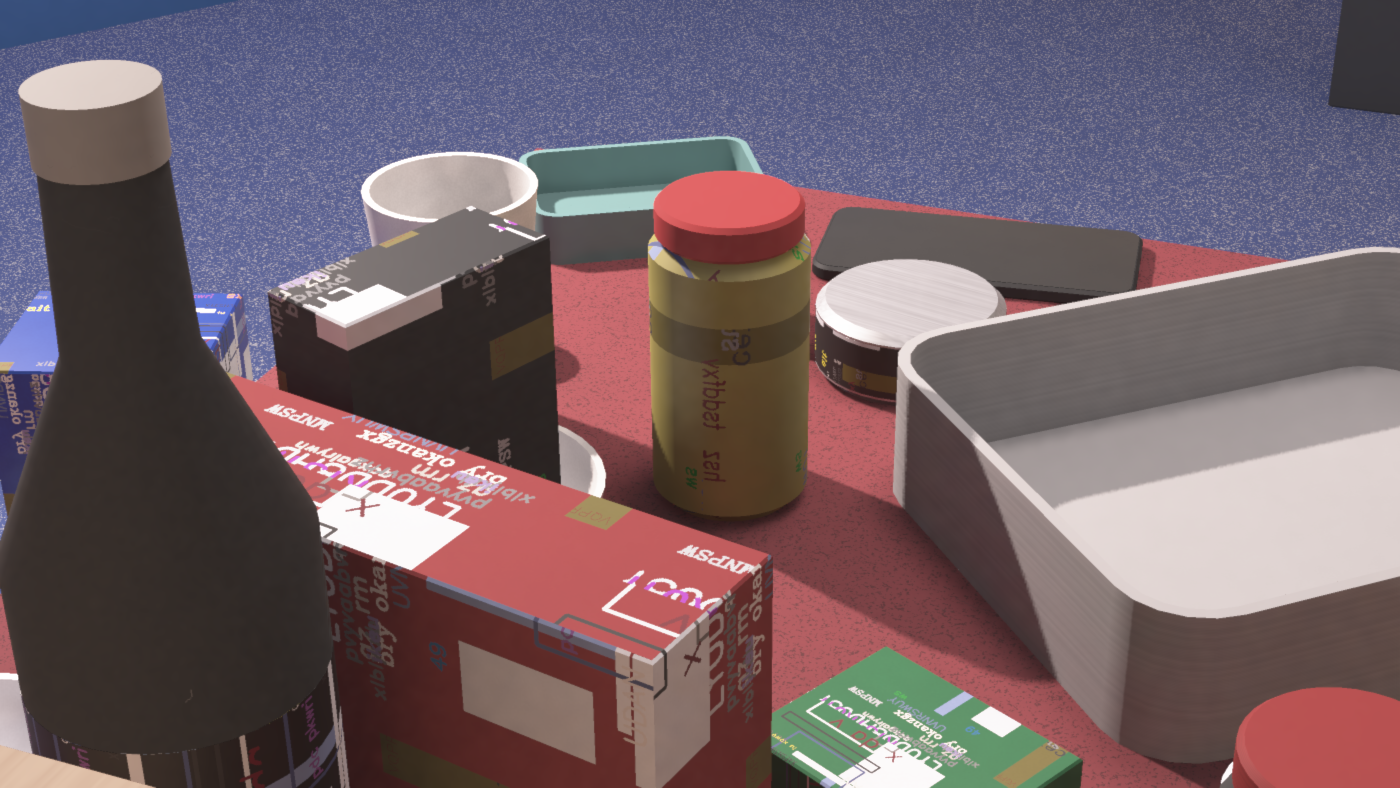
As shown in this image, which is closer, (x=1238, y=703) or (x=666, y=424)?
(x=1238, y=703)

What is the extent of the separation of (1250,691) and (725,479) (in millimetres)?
227

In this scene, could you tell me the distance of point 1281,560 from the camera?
842 mm

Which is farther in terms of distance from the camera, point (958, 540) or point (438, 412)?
point (958, 540)

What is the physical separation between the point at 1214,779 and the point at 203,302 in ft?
1.29

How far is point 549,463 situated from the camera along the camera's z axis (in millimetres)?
736

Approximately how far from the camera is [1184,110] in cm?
352.9

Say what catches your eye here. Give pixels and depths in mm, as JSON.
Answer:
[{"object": "can", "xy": [890, 317], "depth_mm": 956}, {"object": "bottle", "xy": [154, 491], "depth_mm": 489}]

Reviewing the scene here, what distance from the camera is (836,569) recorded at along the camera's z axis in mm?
845

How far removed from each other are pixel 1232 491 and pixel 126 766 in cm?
51.6

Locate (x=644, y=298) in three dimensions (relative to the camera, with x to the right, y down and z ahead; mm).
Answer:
(-27, -46, 1053)

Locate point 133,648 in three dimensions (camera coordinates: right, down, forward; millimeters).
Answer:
(-128, 58, 494)

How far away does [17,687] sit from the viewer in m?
0.75

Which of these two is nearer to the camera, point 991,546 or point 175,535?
point 175,535

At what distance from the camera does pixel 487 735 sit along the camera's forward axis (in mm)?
577

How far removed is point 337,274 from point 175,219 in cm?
19.2

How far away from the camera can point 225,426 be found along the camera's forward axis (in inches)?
19.69

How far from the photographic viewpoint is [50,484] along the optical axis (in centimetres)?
49.4
